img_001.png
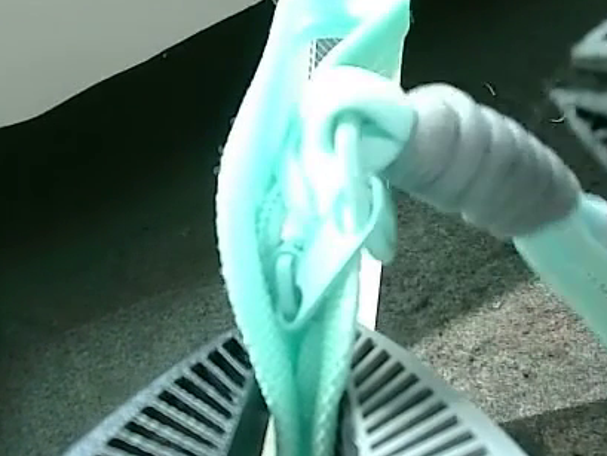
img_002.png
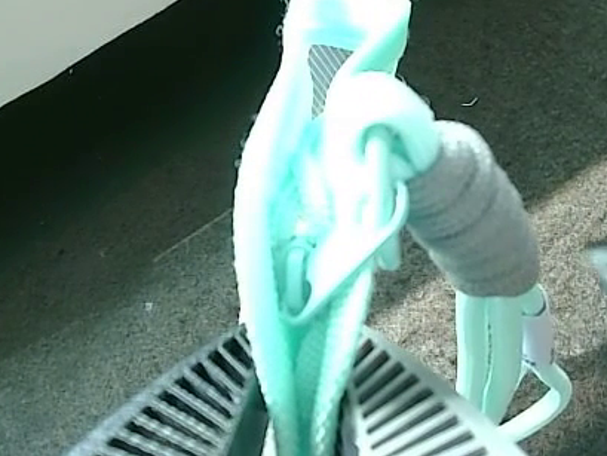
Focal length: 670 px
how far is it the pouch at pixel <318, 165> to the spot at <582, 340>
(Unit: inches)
Measured in 3D, the distance from the pouch at pixel <318, 165> to the spot at <582, 340> is 7.3 inches.

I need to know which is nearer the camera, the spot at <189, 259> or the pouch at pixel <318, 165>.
Between the spot at <189, 259> and the pouch at pixel <318, 165>, the one that comes first in depth is the pouch at pixel <318, 165>.

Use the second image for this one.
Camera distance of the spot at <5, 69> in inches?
Looking through the camera, the spot at <5, 69> is about 14.8 inches away.

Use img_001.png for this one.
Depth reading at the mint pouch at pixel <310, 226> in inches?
The estimated depth of the mint pouch at pixel <310, 226> from the camera is 4.3 inches.

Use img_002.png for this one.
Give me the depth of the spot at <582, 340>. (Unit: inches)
From the lens, the spot at <582, 340> is about 10.1 inches away.

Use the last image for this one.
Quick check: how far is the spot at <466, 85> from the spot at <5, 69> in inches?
The segment joining the spot at <466, 85> and the spot at <5, 69> has a length of 9.8 inches.

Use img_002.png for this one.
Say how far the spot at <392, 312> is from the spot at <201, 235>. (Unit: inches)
Straight-line distance, the spot at <392, 312> to the spot at <201, 235>: 3.6 inches.

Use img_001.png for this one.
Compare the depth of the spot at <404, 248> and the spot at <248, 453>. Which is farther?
From the camera's viewpoint, the farther of the spot at <404, 248> and the spot at <248, 453> is the spot at <404, 248>.

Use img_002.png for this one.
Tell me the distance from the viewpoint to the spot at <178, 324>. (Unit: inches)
Along the camera's viewing axis, the spot at <178, 324> is 11.5 inches out.

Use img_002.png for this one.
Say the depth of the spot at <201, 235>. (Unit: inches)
Looking through the camera, the spot at <201, 235> is about 11.9 inches away.

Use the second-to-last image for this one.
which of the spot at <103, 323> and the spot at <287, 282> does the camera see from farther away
Out of the spot at <103, 323> and the spot at <287, 282>, the one further from the camera is the spot at <103, 323>.

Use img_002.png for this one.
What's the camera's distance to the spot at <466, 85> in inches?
From the look of it, the spot at <466, 85> is 11.8 inches from the camera.

